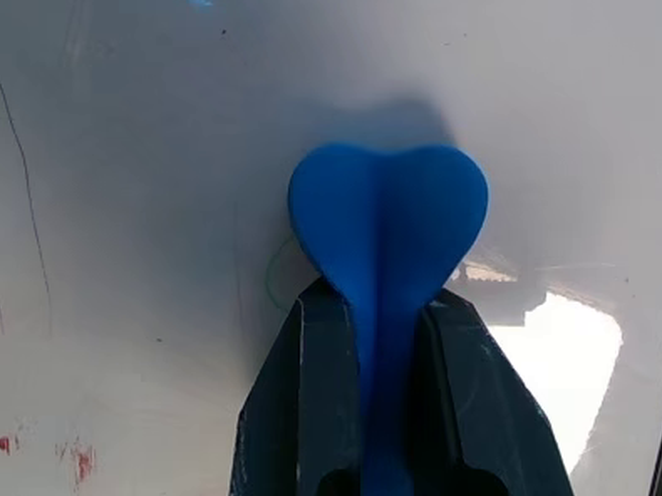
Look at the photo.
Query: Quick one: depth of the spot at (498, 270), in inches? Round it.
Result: 5 in.
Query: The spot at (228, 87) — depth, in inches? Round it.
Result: 5 in.
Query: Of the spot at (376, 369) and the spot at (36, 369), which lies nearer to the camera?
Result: The spot at (376, 369).
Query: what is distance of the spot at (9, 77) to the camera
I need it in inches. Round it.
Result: 5 in.
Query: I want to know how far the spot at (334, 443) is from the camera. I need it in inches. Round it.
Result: 3 in.
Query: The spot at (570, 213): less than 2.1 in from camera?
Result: Nope.
